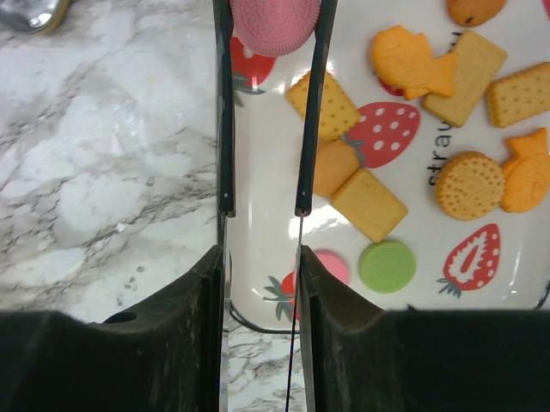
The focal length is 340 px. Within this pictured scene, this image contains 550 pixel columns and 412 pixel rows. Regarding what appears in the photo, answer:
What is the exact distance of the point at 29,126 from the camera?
233 mm

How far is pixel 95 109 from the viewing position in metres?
0.232

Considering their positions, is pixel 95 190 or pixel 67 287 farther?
pixel 67 287

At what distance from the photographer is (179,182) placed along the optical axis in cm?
24.9

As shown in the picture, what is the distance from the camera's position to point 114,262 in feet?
0.866

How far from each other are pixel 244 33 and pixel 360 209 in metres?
0.149

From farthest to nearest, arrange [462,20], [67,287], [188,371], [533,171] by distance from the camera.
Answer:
[67,287], [533,171], [462,20], [188,371]

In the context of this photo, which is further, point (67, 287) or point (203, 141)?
point (67, 287)

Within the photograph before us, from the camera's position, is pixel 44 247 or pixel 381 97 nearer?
pixel 381 97

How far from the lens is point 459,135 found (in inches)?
9.68

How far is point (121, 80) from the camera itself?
22.8cm

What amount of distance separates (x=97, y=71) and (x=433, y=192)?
257 mm

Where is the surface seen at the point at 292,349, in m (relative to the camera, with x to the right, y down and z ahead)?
(0.013, 0.124, 0.295)

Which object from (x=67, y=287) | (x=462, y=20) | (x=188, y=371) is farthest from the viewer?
(x=67, y=287)

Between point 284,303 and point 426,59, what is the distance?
0.205 meters

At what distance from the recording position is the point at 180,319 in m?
0.075

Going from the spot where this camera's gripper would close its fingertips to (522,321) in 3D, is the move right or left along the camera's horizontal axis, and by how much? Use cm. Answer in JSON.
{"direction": "right", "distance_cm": 3.0}

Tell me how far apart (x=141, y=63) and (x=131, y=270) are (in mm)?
155

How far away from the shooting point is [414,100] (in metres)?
0.238

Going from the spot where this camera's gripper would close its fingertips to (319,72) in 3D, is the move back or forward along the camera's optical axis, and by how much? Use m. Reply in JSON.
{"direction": "back", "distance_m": 0.020}

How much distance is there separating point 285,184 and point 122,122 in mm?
124

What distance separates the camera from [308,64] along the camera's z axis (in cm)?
22.8

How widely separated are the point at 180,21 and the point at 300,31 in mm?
123

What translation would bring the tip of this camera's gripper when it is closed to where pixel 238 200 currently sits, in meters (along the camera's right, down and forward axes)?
(-0.023, -0.025, 0.102)

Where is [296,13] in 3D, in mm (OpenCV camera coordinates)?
(8, -78, 133)

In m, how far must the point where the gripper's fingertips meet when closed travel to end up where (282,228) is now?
0.111

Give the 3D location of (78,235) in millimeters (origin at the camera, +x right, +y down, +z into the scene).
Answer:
(-153, 21, 257)
